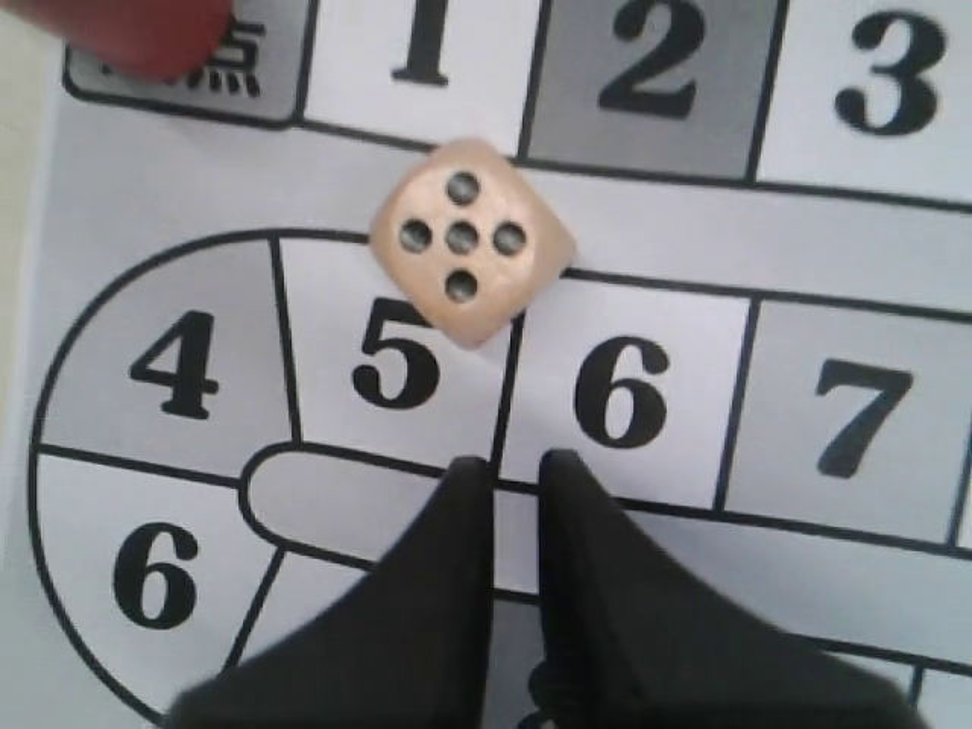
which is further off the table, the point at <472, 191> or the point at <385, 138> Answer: The point at <472, 191>.
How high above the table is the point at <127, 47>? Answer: About 0.019 meters.
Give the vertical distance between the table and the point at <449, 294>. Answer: About 0.029 meters.
